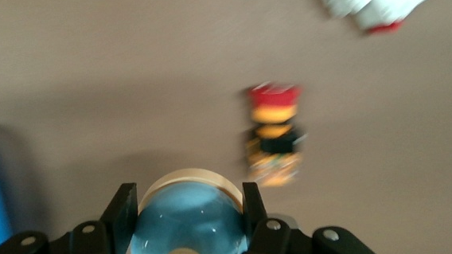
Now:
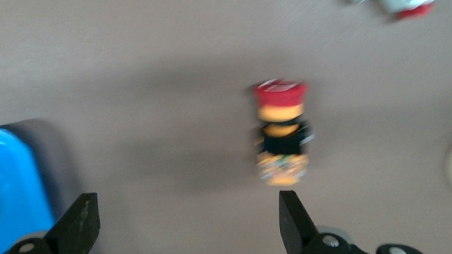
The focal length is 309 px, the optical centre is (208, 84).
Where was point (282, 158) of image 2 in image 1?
[277, 158]
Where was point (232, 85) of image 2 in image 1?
[224, 89]
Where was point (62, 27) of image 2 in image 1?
[38, 19]
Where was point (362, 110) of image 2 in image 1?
[339, 113]
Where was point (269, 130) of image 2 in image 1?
[262, 132]
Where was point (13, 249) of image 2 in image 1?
on the gripper
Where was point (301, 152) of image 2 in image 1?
[295, 151]
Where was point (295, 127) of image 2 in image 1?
[288, 127]
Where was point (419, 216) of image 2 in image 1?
[384, 209]
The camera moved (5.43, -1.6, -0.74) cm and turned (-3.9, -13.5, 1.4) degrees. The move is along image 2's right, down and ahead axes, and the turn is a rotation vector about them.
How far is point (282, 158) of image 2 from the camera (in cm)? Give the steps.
In image 1: (277, 158)
Lens distortion: small
Corrected for the turn = (277, 158) rotated by (3.9, 13.5, -1.4) degrees = (359, 139)
Disparity in x = 359 - 282 = 77 px
Pixels from centre = 359 - 208 = 151 px
Depth = (focal length * move right - pixels from centre * move ahead) / disparity = (309 * 5.43 - 151 * (-0.74)) / 77 = (1677.87 - (-111.74)) / 77 = 1789.61 / 77 = 23.2 cm
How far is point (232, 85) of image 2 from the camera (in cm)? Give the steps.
In image 1: (224, 89)
Lens distortion: small
Corrected for the turn = (224, 89) rotated by (3.9, 13.5, -1.4) degrees = (299, 66)
Disparity in x = 299 - 232 = 67 px
Pixels from centre = 299 - 208 = 91 px
Depth = (focal length * move right - pixels from centre * move ahead) / disparity = (309 * 5.43 - 91 * (-0.74)) / 67 = (1677.87 - (-67.34)) / 67 = 1745.21 / 67 = 26.0 cm
